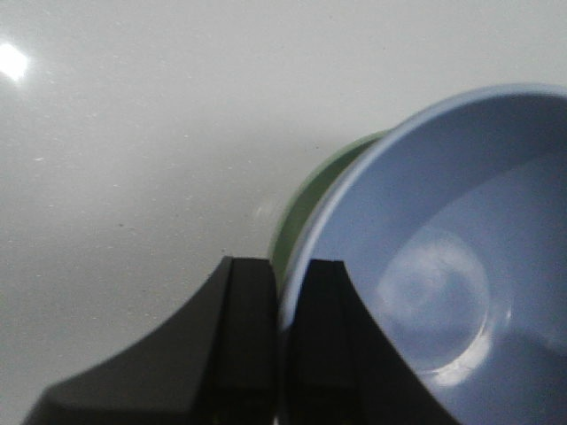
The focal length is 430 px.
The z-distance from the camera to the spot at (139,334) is 21.8 centimeters.
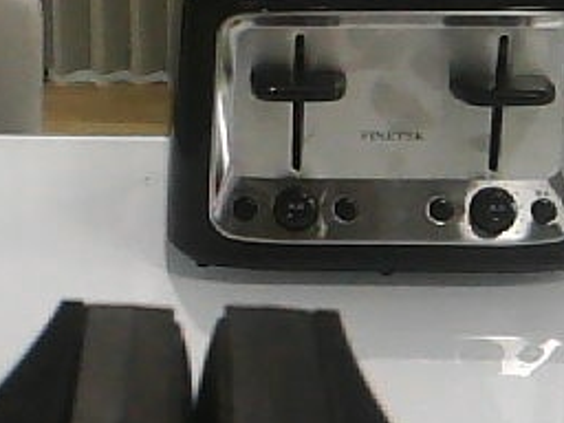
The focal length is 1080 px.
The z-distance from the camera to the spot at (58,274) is 66.1 centimeters.
